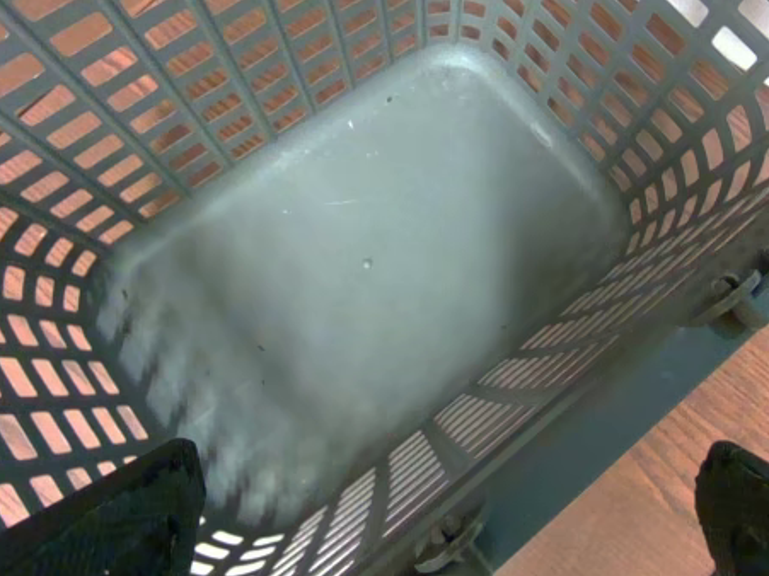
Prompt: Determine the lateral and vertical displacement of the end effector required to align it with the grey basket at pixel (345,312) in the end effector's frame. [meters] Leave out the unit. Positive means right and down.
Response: [-0.071, 0.124]

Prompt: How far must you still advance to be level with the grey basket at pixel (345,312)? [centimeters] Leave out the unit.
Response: 27.2

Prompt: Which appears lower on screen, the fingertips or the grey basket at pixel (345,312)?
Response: the fingertips

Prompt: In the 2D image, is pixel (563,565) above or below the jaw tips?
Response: below

